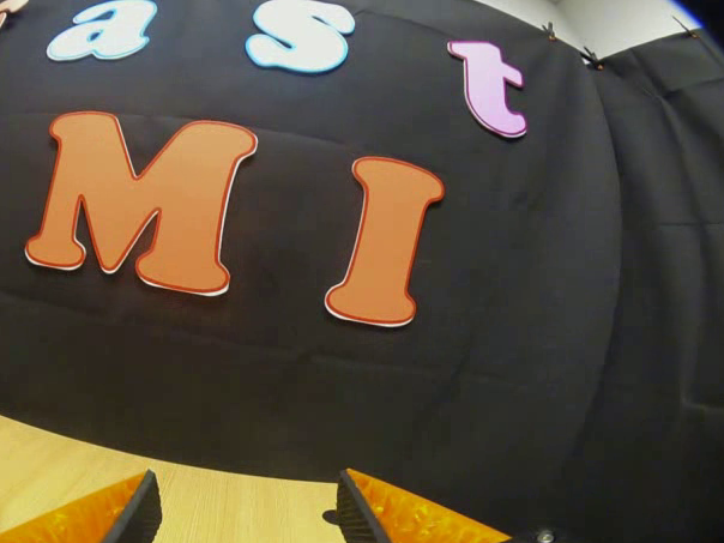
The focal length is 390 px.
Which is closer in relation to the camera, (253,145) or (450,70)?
(253,145)

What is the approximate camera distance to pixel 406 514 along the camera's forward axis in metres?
0.103

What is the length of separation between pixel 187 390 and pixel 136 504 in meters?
0.538

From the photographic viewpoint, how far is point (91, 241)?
0.500 meters

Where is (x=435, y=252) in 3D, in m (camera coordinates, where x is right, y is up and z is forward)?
(0.131, 0.039, 0.670)

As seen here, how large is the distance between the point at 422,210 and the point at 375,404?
1.278 ft

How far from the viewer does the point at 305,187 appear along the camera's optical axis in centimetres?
60.0

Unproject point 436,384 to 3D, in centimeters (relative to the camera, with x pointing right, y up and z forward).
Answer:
(14.9, -22.7, 68.3)

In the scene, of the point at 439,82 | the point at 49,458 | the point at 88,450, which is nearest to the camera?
the point at 49,458

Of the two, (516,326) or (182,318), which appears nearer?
(182,318)

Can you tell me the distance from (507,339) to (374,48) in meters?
0.677

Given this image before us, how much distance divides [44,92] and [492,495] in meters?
1.375

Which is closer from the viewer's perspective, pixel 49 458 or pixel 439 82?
pixel 49 458

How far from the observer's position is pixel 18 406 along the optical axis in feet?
1.535

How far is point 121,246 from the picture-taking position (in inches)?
20.20

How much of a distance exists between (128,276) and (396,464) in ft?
2.083

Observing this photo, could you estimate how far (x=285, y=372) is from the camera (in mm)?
605

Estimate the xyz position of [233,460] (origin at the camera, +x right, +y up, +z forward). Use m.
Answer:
(-0.214, -0.392, 0.595)

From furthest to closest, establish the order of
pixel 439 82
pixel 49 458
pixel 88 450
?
pixel 439 82 → pixel 88 450 → pixel 49 458

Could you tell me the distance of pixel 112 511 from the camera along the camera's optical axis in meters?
0.080

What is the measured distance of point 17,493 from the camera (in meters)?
0.291

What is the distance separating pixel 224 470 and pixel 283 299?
38.6 centimetres

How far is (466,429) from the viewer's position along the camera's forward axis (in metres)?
0.709
